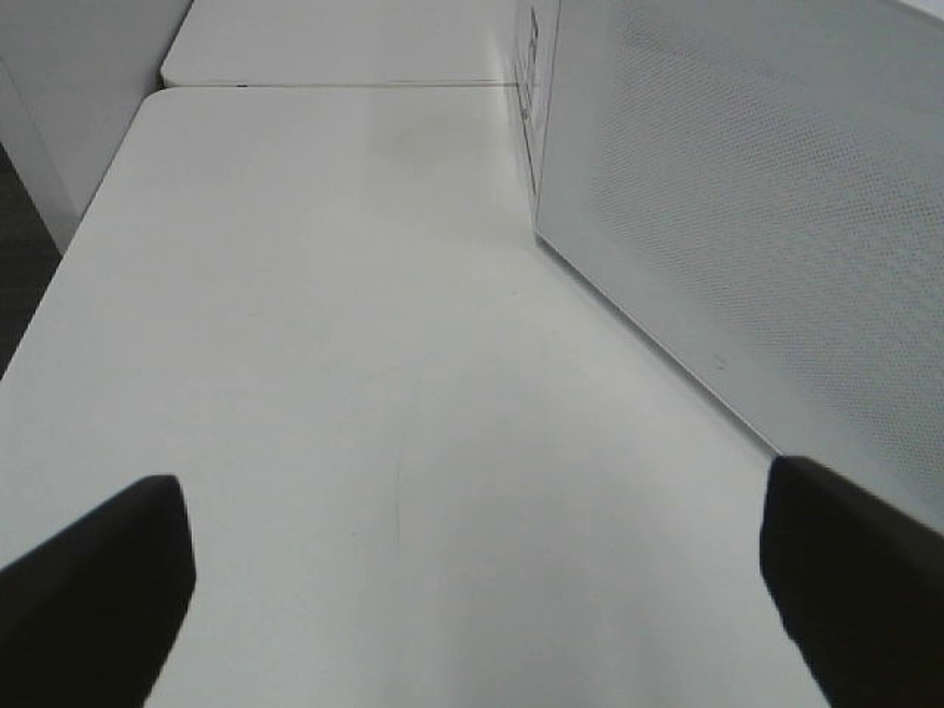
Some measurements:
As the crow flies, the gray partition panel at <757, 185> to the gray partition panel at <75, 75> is 0.502 metres.
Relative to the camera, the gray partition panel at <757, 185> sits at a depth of 0.352 metres.
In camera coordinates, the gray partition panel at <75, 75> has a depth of 0.562 metres.
